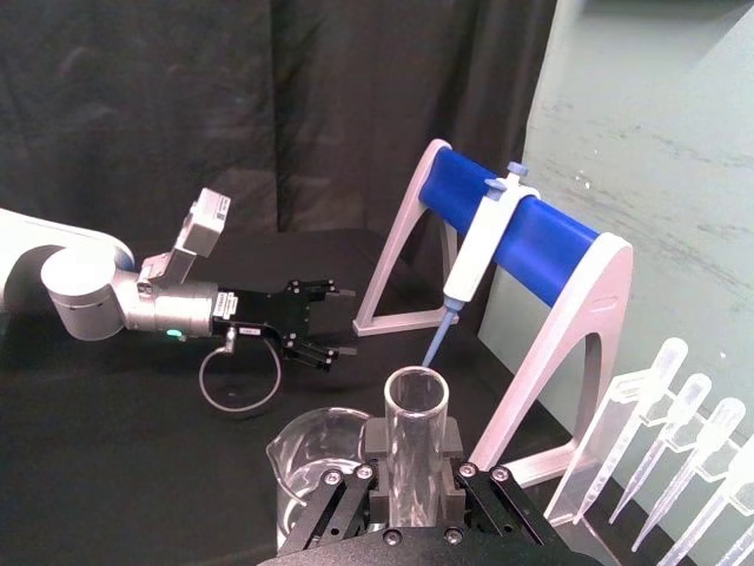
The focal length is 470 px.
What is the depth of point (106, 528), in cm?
38.3
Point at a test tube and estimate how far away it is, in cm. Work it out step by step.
Position in the image: (415, 389)
Edge pixels: (388, 446), (442, 446)
Apparent span = 442 − 388 = 54 px
Physical span ≈ 1.6 cm
Depth = focal length × physical span ÷ apparent span = 470 × 1.6 ÷ 54 = 13.9 cm
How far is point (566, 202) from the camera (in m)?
0.856
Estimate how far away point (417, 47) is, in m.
0.807
